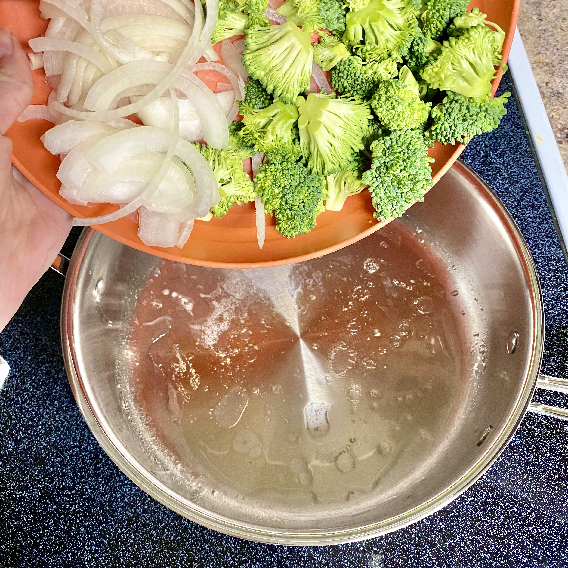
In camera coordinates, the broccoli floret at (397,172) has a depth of 0.324 m.
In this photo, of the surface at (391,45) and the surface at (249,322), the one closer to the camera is the surface at (391,45).
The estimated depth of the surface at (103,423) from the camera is 0.354 m.
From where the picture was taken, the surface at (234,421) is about 0.385 m away.
